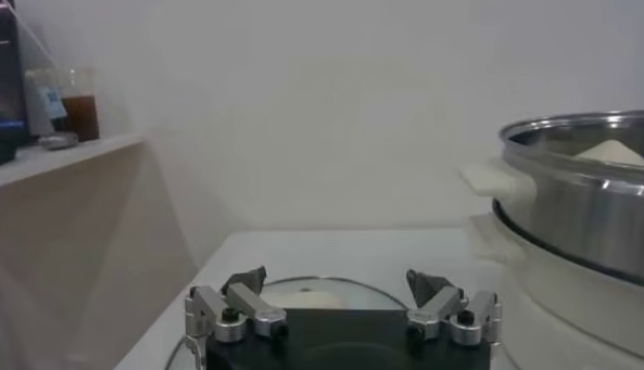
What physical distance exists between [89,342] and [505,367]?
0.96m

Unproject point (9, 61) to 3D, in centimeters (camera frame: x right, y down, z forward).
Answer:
(-56.5, -22.3, 64.5)

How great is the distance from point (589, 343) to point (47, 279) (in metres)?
1.04

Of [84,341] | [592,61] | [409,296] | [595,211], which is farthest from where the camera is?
[84,341]

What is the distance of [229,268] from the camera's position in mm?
585

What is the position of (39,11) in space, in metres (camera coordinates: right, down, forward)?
(-0.518, -0.318, 0.655)

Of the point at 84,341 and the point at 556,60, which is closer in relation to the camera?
the point at 556,60

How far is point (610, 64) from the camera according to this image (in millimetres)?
545

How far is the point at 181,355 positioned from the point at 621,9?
0.77 meters

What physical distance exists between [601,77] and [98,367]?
1.25 m

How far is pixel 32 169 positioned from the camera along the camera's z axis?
491 mm

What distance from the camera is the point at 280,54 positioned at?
614 millimetres

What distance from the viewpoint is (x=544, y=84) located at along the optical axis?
0.57 meters

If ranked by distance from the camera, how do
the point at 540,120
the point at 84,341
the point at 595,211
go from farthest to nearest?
the point at 84,341, the point at 540,120, the point at 595,211

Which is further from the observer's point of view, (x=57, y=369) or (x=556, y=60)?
(x=57, y=369)

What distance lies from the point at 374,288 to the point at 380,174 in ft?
0.76

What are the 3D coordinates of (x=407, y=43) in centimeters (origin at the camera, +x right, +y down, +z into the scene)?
(13.9, -22.8, 57.9)

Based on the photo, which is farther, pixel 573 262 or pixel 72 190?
pixel 72 190

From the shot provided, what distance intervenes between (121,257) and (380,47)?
69.8 centimetres

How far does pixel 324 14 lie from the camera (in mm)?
584

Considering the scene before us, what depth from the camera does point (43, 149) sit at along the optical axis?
1.920 feet

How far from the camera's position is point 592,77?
21.79 inches

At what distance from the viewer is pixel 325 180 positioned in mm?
667
